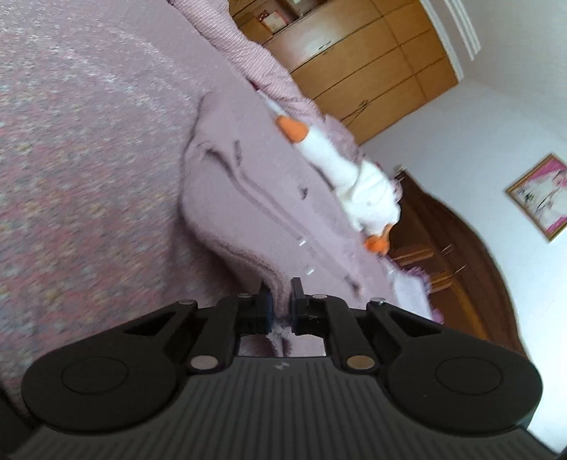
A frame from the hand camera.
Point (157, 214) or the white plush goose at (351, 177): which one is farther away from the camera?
The white plush goose at (351, 177) lies farther out.
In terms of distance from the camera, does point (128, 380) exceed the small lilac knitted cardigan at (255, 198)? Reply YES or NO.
NO
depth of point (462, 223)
157.7cm.
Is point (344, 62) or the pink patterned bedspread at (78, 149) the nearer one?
It looks like the pink patterned bedspread at (78, 149) is nearer.
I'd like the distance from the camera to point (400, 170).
Close to 234.8cm.
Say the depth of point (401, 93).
270.6cm, roughly.
